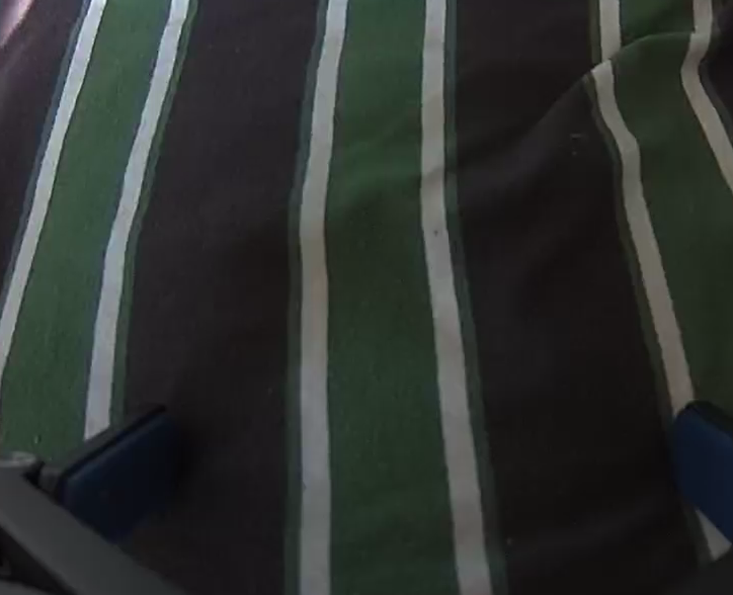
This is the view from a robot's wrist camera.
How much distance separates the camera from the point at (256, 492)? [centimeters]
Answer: The camera is 14.6 centimeters from the point at (256, 492).
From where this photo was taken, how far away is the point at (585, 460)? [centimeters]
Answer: That's 14.2 centimeters.
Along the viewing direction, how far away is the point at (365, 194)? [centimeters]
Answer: I'd say 17.5 centimeters.
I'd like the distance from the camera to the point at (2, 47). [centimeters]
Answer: About 21.4 centimeters from the camera.
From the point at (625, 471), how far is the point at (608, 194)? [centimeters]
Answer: Roughly 6.5 centimeters.
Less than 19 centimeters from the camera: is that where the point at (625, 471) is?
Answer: Yep.
